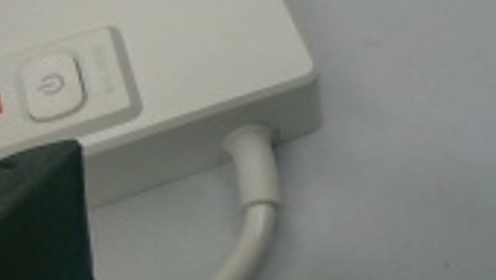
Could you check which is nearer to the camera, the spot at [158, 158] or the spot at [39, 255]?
The spot at [39, 255].
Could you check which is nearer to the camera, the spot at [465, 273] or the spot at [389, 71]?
The spot at [465, 273].
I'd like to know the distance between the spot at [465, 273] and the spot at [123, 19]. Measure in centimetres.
10.6 cm.
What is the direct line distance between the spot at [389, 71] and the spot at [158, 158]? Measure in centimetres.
7.0 cm.
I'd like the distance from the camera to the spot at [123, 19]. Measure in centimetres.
16.6 cm.
